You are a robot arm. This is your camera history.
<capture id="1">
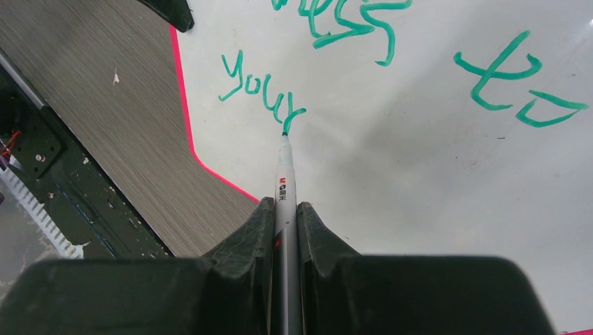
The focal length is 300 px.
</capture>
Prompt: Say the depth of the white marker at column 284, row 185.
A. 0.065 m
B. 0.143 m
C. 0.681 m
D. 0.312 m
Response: B. 0.143 m

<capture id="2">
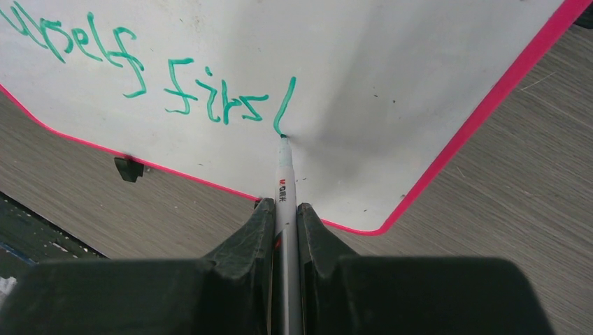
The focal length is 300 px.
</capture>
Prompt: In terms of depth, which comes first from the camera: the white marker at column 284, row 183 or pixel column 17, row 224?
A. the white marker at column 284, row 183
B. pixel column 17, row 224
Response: A. the white marker at column 284, row 183

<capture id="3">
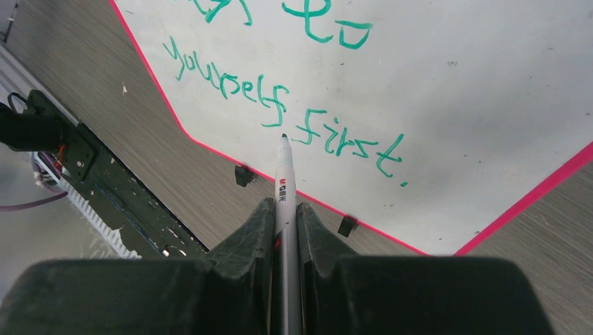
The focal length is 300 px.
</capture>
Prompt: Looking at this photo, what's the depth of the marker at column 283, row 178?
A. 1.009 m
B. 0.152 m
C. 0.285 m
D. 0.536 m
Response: B. 0.152 m

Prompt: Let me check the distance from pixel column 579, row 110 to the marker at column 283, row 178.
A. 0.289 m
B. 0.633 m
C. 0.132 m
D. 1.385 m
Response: C. 0.132 m

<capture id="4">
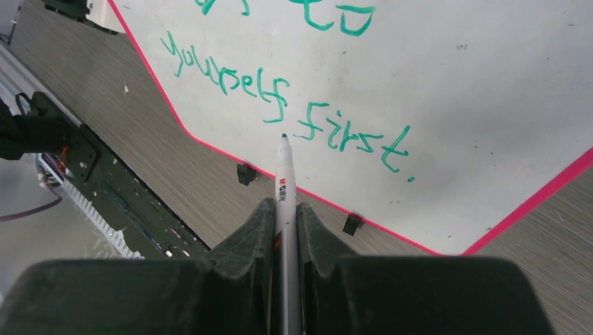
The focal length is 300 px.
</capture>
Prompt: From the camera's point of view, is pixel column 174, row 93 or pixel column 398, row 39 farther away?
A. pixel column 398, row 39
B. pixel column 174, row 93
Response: B. pixel column 174, row 93

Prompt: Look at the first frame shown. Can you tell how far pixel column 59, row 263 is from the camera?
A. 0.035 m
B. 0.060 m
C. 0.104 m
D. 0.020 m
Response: A. 0.035 m

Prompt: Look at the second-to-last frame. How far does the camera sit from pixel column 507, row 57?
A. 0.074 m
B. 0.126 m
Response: B. 0.126 m

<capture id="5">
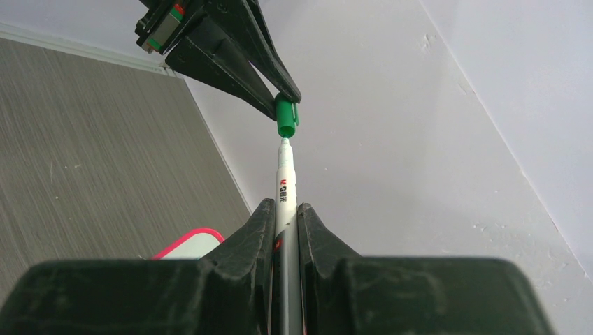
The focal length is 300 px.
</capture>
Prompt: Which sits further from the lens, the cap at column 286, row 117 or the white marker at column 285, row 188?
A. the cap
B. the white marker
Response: A. the cap

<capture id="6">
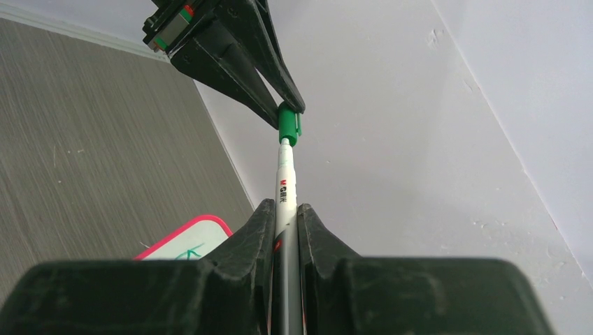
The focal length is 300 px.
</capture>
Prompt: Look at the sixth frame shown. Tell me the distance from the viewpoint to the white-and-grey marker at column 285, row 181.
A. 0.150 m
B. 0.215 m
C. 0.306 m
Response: A. 0.150 m

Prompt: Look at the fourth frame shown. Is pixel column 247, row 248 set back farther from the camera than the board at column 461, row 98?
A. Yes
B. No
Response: B. No

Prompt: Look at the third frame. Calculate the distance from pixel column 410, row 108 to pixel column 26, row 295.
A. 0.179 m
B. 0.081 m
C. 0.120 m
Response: A. 0.179 m

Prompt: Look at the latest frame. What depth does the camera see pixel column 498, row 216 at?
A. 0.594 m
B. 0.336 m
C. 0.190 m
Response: A. 0.594 m

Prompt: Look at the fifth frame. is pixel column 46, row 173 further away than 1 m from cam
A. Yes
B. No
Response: B. No

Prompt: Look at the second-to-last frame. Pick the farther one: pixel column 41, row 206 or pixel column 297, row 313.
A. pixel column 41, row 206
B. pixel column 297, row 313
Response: A. pixel column 41, row 206

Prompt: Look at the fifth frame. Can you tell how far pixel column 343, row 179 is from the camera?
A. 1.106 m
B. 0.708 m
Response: B. 0.708 m

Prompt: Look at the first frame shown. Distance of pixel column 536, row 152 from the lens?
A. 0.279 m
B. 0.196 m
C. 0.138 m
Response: C. 0.138 m

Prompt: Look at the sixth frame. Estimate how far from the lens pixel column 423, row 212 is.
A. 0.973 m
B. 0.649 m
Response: B. 0.649 m

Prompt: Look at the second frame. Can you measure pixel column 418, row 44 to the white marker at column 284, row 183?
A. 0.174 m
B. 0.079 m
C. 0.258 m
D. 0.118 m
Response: B. 0.079 m

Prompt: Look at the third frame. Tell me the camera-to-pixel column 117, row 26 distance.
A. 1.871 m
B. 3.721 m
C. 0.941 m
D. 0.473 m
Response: D. 0.473 m

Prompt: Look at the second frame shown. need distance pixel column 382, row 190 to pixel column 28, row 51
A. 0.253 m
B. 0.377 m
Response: A. 0.253 m

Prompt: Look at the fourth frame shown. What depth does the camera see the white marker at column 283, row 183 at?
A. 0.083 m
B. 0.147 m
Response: B. 0.147 m

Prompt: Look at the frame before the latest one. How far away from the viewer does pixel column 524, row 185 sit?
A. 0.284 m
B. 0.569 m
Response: B. 0.569 m

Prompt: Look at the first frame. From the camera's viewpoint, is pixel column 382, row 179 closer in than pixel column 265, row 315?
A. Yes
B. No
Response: B. No

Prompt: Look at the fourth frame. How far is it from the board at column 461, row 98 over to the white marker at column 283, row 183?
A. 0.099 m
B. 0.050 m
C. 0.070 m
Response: A. 0.099 m

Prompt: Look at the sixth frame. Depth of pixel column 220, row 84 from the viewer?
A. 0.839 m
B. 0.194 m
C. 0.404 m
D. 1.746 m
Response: B. 0.194 m

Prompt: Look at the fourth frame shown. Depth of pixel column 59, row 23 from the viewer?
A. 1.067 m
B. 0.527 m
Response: B. 0.527 m

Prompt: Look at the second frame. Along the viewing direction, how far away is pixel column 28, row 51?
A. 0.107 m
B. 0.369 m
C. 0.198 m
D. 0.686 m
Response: C. 0.198 m

